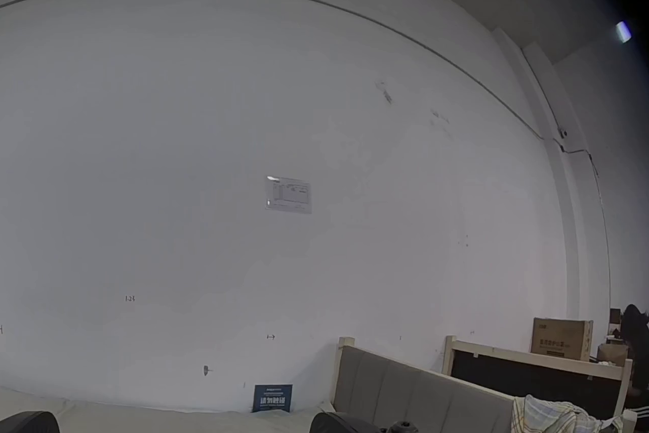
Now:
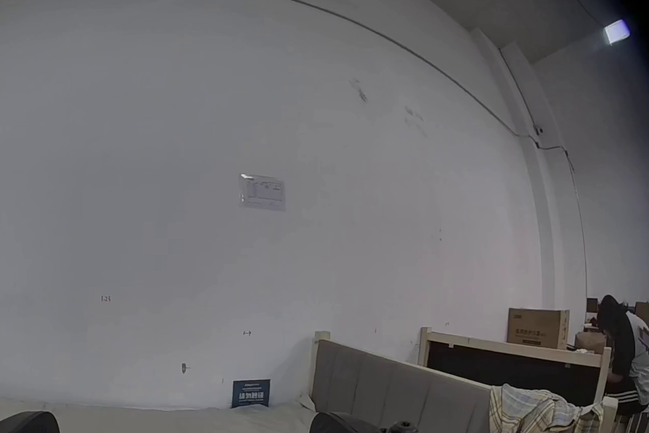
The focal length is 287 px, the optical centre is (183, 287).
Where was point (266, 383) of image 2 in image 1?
[288, 388]
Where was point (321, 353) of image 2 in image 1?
[344, 359]
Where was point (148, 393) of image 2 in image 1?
[168, 394]
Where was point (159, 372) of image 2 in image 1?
[180, 374]
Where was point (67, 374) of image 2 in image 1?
[88, 372]
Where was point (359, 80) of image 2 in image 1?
[383, 82]
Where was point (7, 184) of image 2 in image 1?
[33, 183]
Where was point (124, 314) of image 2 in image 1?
[147, 314]
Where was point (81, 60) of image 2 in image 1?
[105, 62]
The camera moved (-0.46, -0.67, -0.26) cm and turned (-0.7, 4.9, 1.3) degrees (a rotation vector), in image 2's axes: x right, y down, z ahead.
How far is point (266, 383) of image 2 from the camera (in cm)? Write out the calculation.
Match in image 1: (288, 388)
Lens distortion: too large to triangulate
Depth: about 123.4 cm
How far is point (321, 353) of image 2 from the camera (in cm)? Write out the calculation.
Match in image 1: (344, 359)
Lens distortion: too large to triangulate
Depth: about 112.6 cm
